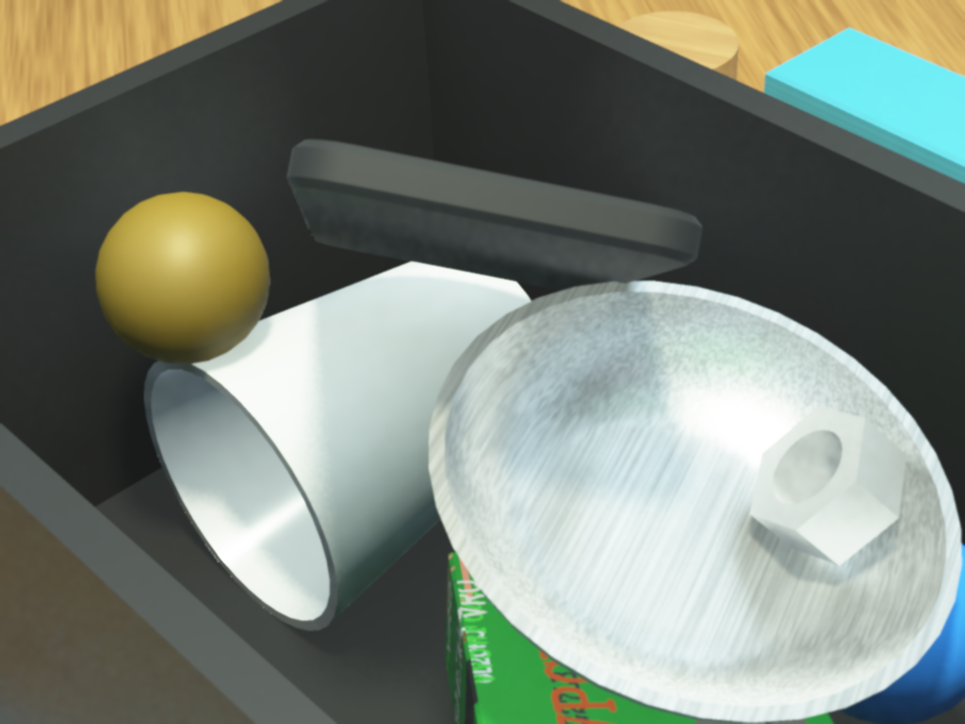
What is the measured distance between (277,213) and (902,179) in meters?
0.178

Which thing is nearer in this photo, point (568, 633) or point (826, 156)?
point (568, 633)

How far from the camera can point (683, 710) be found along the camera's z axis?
0.293 meters

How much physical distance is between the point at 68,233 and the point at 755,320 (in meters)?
0.176

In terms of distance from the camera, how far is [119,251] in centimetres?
38.7

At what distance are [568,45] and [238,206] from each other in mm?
99

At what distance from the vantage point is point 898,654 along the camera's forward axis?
0.310 metres

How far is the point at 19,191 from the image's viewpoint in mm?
415

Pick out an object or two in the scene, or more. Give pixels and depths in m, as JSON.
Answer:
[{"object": "nut", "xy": [847, 496], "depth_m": 0.325}, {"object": "phone", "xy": [482, 219], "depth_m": 0.281}]

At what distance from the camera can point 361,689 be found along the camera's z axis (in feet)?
1.397

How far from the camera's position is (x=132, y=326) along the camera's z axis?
0.389 m

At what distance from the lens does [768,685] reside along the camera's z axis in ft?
1.039

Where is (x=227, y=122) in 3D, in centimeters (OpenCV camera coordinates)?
(-6.6, -6.2, 45.0)

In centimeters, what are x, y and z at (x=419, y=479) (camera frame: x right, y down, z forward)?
(-1.5, 2.8, 41.7)

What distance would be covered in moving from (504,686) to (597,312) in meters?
0.079

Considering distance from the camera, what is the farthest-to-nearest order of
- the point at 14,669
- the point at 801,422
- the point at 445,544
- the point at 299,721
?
the point at 445,544 > the point at 14,669 > the point at 801,422 > the point at 299,721

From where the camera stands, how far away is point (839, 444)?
34.1 cm
